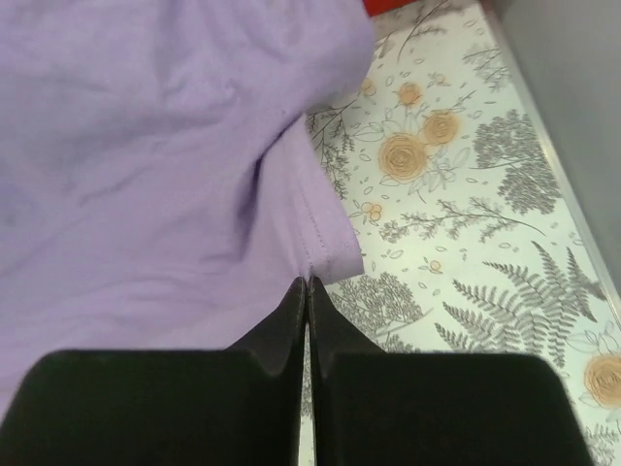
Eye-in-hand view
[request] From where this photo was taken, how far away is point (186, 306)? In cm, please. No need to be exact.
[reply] 31 centimetres
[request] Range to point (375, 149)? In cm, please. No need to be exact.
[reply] 32 centimetres
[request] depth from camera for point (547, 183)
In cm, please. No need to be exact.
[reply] 31 centimetres
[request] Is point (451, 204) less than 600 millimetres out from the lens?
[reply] yes
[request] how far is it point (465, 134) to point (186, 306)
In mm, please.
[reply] 271 millimetres
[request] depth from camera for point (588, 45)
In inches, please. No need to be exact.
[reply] 11 inches
